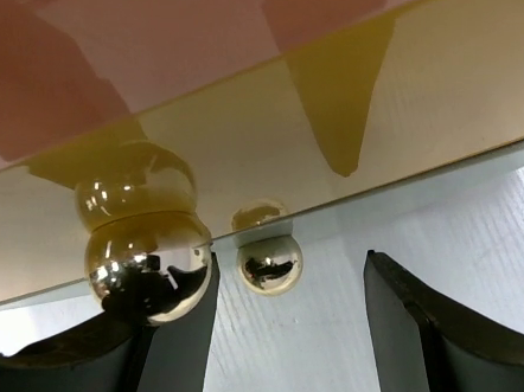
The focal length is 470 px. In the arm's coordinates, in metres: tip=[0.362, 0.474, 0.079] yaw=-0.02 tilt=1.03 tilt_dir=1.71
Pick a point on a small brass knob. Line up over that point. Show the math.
Small brass knob: pixel (270, 262)
Spot straight below the gripper: (328, 263)
Error right in the picture ≈ -0.009 m
Error up in the picture ≈ 0.000 m
Picture right, in the arm's axes = (cos(yaw), sin(yaw)) = (cos(-0.02), sin(-0.02)) = (1.000, -0.020)
Picture up, in the arm's axes = (-sin(yaw), cos(yaw)) = (0.020, 1.000)
Move = error right × picture right + error up × picture up = -0.009 × (1.000, -0.020) + 0.000 × (0.020, 1.000) = (-0.009, 0.000) m
New position = tip + move = (0.362, 0.474) + (-0.009, 0.000) = (0.353, 0.474) m
Distance to move = √((-0.009)² + 0.000²) = 0.009 m
Lined up before moving (within 0.02 m)? 0.009 < 0.02, so yes
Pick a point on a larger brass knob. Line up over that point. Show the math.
Larger brass knob: pixel (147, 267)
Spot straight below the gripper: (328, 263)
Error right in the picture ≈ -0.007 m
Error up in the picture ≈ -0.002 m
Picture right, in the arm's axes = (cos(yaw), sin(yaw)) = (cos(-0.02), sin(-0.02)) = (1.000, -0.020)
Picture up, in the arm's axes = (-sin(yaw), cos(yaw)) = (0.020, 1.000)
Move = error right × picture right + error up × picture up = -0.007 × (1.000, -0.020) + (-0.002) × (0.020, 1.000) = (-0.007, -0.002) m
New position = tip + move = (0.362, 0.474) + (-0.007, -0.002) = (0.355, 0.472) m
Distance to move = √((-0.007)² + (-0.002)²) = 0.007 m
Lined up before moving (within 0.02 m)? 0.007 < 0.02, so yes
